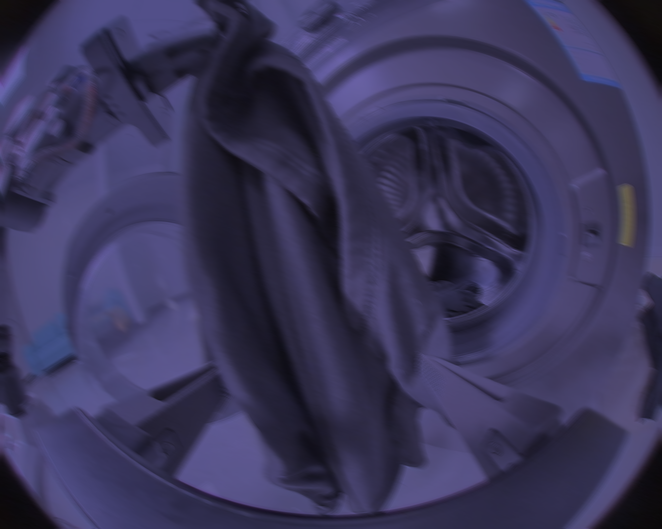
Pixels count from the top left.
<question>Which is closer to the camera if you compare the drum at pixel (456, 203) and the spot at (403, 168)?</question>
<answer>The drum at pixel (456, 203).</answer>
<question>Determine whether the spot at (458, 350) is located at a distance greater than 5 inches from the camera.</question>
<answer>Yes.</answer>
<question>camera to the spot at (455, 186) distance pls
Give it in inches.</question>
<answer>14.0 inches.</answer>
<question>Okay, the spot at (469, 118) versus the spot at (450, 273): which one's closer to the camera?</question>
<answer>The spot at (469, 118).</answer>
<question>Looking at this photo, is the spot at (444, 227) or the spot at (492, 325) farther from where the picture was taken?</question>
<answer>The spot at (444, 227).</answer>
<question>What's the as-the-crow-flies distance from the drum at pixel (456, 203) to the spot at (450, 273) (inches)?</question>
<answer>7.4 inches.</answer>
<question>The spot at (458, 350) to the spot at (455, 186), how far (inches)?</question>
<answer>13.6 inches.</answer>
